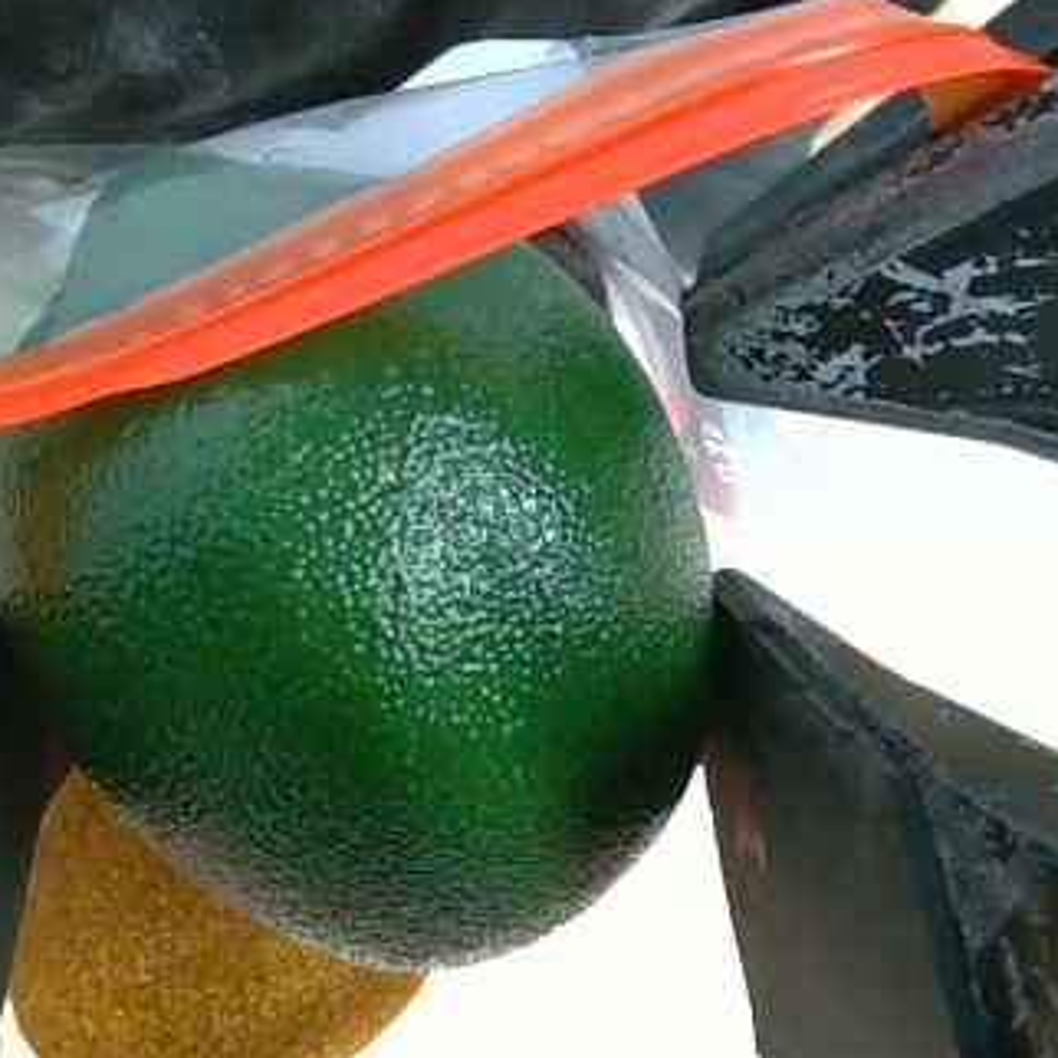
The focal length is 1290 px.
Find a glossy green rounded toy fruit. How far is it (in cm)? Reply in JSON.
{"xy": [359, 599], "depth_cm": 10.5}
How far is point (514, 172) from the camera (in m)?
0.099
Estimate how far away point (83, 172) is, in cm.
28.9
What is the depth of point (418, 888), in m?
0.111
